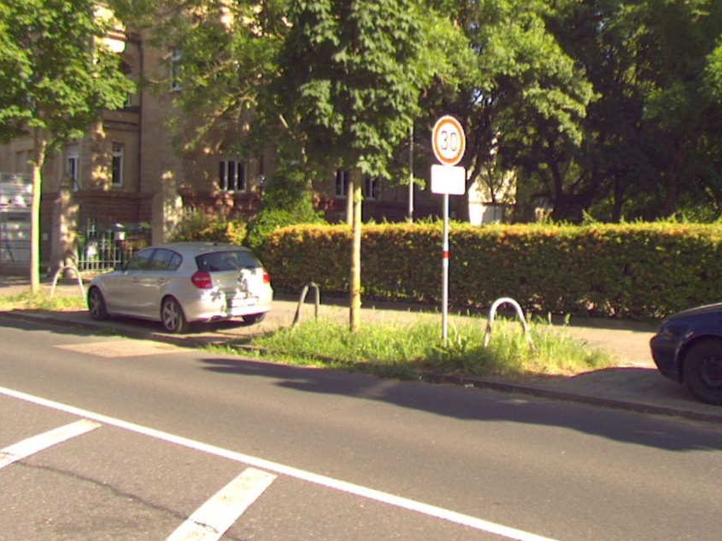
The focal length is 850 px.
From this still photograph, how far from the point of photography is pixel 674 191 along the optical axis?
33918 mm

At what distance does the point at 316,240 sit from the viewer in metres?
18.4

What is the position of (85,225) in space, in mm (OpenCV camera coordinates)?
(-10735, -1736, 33814)

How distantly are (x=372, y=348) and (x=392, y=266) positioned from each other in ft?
20.5

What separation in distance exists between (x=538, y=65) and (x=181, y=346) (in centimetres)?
1469

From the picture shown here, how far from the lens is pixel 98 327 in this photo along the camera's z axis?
15193mm

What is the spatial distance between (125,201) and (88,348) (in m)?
23.1

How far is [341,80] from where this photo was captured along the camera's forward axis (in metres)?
11.4

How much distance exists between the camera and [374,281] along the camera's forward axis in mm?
17433

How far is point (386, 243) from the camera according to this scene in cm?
1698

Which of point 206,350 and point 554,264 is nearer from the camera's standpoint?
point 206,350

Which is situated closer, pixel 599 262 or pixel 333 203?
pixel 599 262

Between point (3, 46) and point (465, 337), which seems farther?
point (3, 46)

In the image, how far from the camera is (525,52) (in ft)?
74.7

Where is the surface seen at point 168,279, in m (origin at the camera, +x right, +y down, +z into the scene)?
(-3.07, 0.12, 13.83)

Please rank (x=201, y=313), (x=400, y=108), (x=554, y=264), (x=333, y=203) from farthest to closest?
(x=333, y=203), (x=554, y=264), (x=201, y=313), (x=400, y=108)

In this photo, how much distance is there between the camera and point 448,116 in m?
10.5

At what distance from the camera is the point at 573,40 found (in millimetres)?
34048

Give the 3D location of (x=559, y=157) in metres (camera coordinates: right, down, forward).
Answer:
(7.50, -4.15, 31.23)

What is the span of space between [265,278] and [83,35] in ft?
23.7

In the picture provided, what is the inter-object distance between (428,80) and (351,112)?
1.52 m

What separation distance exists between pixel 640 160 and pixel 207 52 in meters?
16.1

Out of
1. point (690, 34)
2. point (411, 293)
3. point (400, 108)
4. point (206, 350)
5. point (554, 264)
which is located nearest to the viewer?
point (400, 108)
